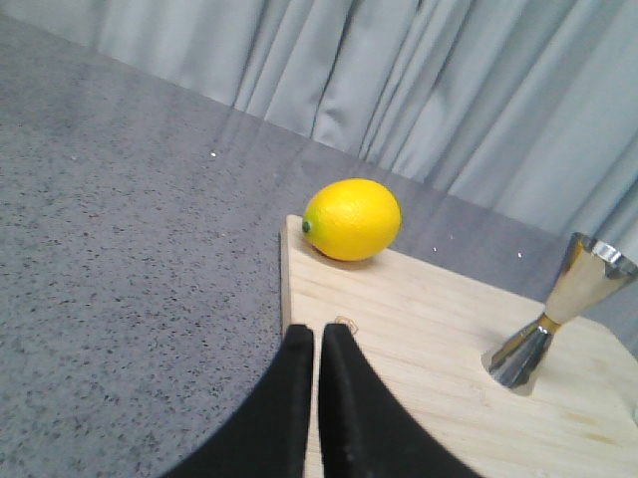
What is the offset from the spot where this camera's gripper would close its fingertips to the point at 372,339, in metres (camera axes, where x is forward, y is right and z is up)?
(0.210, 0.035, -0.047)

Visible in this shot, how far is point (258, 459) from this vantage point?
6.3 centimetres

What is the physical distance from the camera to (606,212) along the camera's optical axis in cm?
88.4

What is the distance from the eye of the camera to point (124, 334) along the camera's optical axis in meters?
0.260

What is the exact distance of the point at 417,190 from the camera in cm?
75.8

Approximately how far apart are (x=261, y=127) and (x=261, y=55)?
0.338ft

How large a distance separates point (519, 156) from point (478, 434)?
62.4cm

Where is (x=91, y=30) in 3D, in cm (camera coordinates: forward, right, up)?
(64.6, -29.7, 24.6)

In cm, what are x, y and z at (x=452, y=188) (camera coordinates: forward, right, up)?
(82.4, 22.2, 5.1)

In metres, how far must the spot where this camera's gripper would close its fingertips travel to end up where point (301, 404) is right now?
0.038

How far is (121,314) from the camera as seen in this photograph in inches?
10.66

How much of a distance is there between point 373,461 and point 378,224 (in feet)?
1.041

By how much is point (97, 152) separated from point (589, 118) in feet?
2.425

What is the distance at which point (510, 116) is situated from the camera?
2.486 feet

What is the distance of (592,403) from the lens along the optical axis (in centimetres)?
38.3

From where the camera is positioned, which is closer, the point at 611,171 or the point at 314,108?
the point at 314,108

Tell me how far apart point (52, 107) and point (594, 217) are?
86.1cm

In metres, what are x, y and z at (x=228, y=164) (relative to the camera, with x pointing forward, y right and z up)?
(0.522, -0.097, 0.058)

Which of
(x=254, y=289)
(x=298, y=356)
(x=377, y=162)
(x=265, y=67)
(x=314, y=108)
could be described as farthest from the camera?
(x=377, y=162)

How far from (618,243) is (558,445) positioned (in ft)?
2.431

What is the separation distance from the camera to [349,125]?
0.743 m

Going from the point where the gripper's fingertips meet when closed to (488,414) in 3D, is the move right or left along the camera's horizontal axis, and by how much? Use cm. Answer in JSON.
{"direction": "right", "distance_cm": 10.7}

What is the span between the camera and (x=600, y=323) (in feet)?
1.950

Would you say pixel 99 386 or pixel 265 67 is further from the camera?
pixel 265 67

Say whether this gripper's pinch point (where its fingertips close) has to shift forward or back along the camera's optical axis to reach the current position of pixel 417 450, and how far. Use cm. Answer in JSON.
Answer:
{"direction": "back", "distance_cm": 4.8}

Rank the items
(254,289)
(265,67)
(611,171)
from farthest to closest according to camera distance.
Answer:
(611,171) → (265,67) → (254,289)

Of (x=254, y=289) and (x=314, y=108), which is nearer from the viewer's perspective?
(x=254, y=289)
